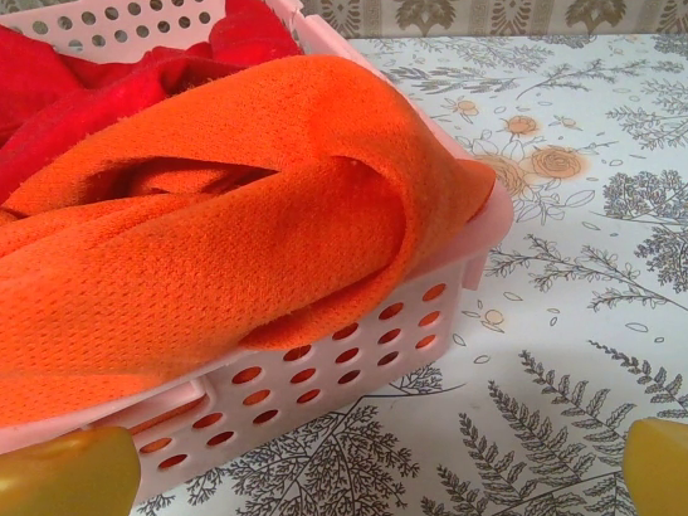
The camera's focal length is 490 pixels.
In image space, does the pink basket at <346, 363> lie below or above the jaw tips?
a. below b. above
b
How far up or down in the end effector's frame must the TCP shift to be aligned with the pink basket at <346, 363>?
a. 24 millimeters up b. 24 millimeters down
b
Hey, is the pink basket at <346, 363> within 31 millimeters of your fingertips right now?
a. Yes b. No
b
